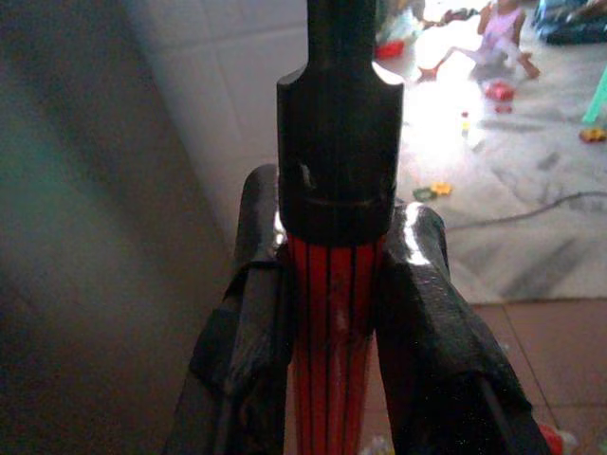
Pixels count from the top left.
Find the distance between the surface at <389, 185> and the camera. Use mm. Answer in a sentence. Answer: In camera coordinates, the surface at <389, 185> has a depth of 67 mm.
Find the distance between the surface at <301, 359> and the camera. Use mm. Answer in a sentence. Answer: In camera coordinates, the surface at <301, 359> has a depth of 92 mm.
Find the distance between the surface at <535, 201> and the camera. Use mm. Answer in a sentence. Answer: In camera coordinates, the surface at <535, 201> has a depth of 1288 mm.
